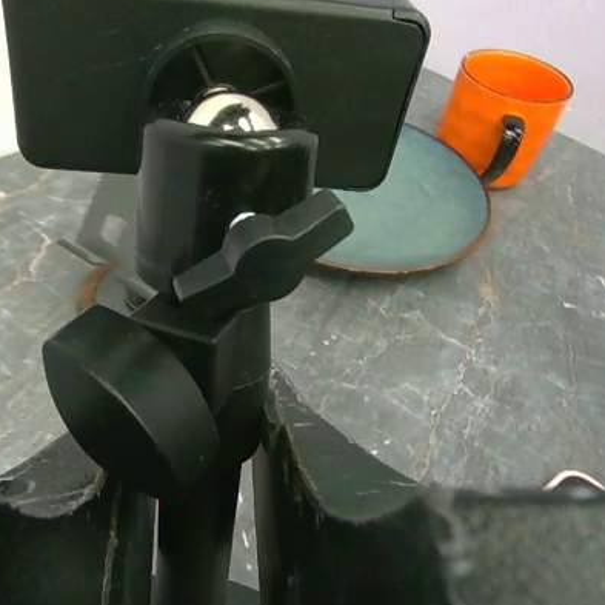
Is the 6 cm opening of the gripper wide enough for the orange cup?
nope
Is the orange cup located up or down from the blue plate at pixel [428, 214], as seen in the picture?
up
